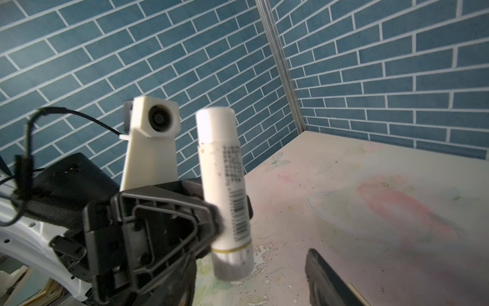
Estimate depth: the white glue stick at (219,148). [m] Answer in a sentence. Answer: Measured from the camera, the white glue stick at (219,148) is 0.10 m away.
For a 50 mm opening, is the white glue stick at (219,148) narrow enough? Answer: Yes.
